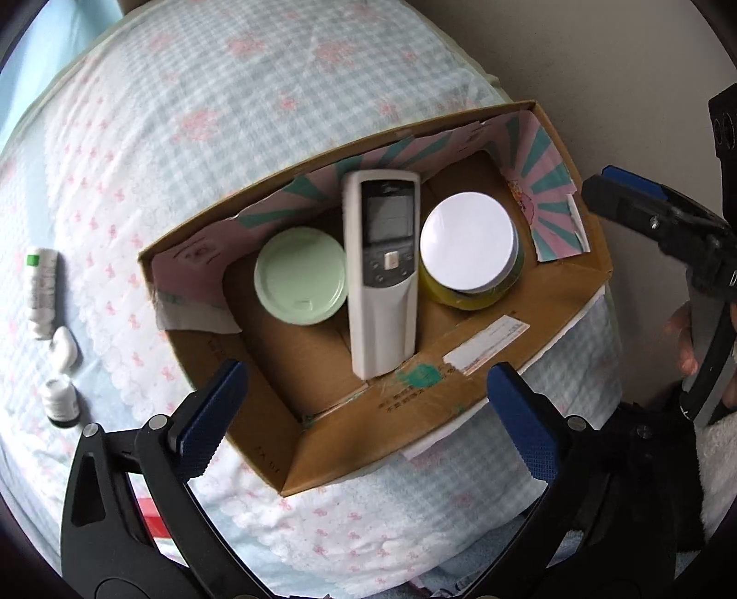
Can you tell how far the pale green lidded jar @ [300, 275] is from the camera?

19.7 centimetres

Can you tell how far the yellow tape roll @ [479, 299] is from the camera?

21.6 centimetres

Can you tell how far the white Midea remote @ [383, 273] is from the camera?

19.9 centimetres

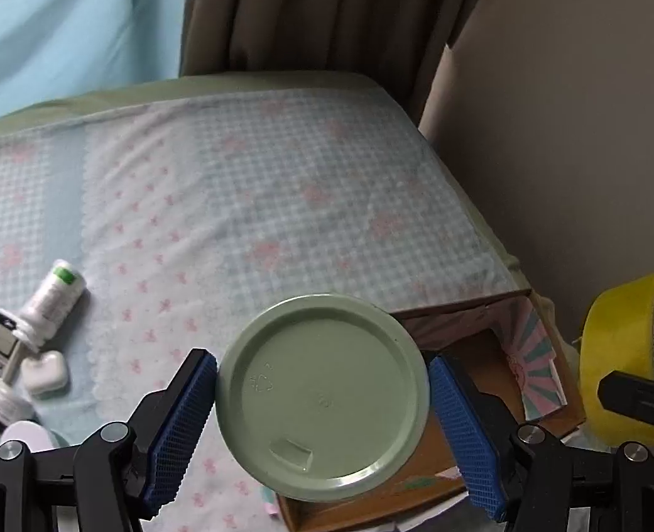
Can you tell how far the bed @ [261, 200] is from the camera?

52.2 centimetres

Can you tell how far the point at [354, 362] is from the camera?

12.3 centimetres

Can you tell how far the point at [28, 175] is from the camera?

45.9 centimetres

